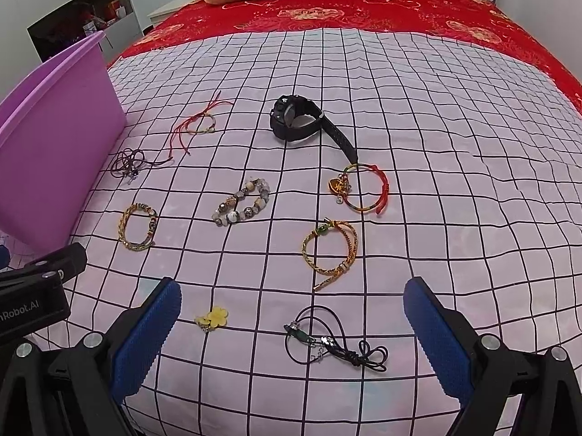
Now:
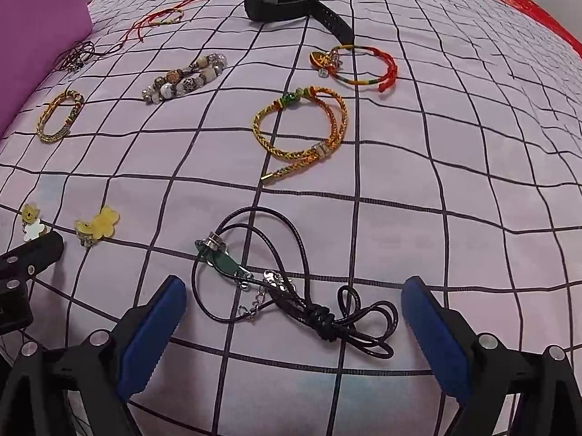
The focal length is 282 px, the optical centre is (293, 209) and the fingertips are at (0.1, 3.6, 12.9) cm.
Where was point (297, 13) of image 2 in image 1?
[312, 130]
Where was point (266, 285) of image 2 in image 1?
[323, 343]
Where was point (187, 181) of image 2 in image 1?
[270, 291]
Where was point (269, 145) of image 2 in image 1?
[314, 265]
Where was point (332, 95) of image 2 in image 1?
[347, 225]
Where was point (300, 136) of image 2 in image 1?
[331, 255]
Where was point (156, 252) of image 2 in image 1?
[260, 333]
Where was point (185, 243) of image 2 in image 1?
[276, 326]
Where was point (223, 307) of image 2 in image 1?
[303, 357]
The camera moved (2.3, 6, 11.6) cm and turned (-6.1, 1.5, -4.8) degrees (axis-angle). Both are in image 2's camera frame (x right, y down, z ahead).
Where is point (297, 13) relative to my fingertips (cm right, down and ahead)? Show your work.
In image 1: (312, 130)
Lens distortion: too large to triangulate
Depth by eye ≈ 23.6 cm
Right of the camera ≈ 0.5 cm
Down from the camera ≈ -20.1 cm
Offset = (right, down, depth) - fingertips = (0.5, -20.1, 23.6) - (0.1, 3.6, 12.9) = (0.4, -23.7, 10.7) cm
Between the fingers? no
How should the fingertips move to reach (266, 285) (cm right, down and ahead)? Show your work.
In image 1: (323, 343)
Lens distortion: too large to triangulate
Depth by eye ≈ 11.6 cm
Right of the camera = (x - centre x) · depth / focal length = (266 - 293) · 11.6 / 282 = -1.1 cm
Down from the camera = (y - centre y) · depth / focal length = (285 - 209) · 11.6 / 282 = 3.1 cm
Offset = (right, down, depth) - fingertips = (-1.1, 3.1, 11.6) - (0.1, 3.6, 12.9) = (-1.2, -0.5, -1.3) cm
Between the fingers? yes
